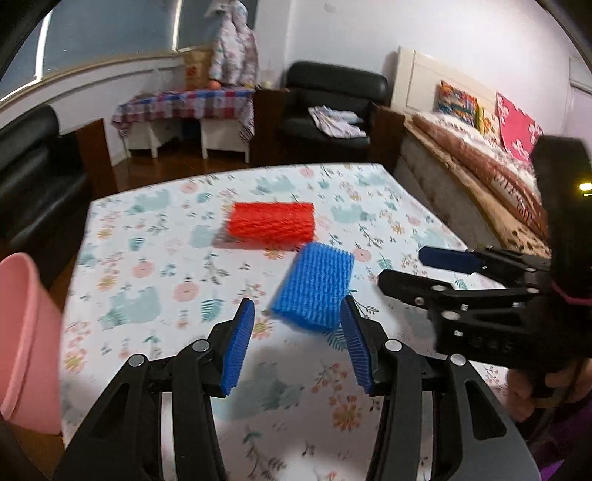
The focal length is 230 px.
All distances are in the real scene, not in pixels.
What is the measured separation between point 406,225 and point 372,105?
1.309 meters

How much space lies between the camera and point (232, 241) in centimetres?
23.2

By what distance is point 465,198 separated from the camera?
0.541 meters

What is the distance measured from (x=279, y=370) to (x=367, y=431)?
0.077 metres

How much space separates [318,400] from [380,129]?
1.309m

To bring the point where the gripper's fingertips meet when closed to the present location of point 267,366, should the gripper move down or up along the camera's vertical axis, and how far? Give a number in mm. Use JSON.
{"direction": "down", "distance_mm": 51}

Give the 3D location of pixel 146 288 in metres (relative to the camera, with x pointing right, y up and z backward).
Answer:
(-0.138, -0.041, -0.173)

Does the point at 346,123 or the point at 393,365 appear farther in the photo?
the point at 346,123

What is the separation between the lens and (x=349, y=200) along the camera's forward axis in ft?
1.046

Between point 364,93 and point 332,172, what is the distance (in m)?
1.483

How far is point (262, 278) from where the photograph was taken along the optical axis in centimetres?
20.3

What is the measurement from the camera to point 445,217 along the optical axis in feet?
2.158

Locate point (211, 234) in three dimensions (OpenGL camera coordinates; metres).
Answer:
(-0.093, 0.010, -0.235)

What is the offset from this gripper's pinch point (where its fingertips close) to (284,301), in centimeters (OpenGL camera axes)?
(-0.9, -1.0, -4.3)

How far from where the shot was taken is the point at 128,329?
0.459ft

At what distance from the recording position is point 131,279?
6.90 inches

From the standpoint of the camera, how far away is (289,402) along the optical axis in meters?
0.124

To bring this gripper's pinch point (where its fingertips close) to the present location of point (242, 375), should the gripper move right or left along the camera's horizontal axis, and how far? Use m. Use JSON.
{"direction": "left", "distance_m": 0.038}

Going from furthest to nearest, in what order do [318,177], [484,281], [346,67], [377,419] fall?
1. [346,67]
2. [318,177]
3. [484,281]
4. [377,419]

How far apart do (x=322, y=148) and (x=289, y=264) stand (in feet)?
3.818

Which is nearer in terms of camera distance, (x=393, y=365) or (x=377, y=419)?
(x=393, y=365)

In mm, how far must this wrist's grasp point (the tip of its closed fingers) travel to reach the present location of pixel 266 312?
56

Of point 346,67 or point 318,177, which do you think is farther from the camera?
point 346,67

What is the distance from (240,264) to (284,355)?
96 millimetres

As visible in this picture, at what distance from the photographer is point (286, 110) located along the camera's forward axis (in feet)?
4.004

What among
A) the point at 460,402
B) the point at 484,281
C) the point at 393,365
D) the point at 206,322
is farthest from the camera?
the point at 484,281

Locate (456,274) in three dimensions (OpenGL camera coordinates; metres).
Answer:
(0.196, -0.038, -0.229)
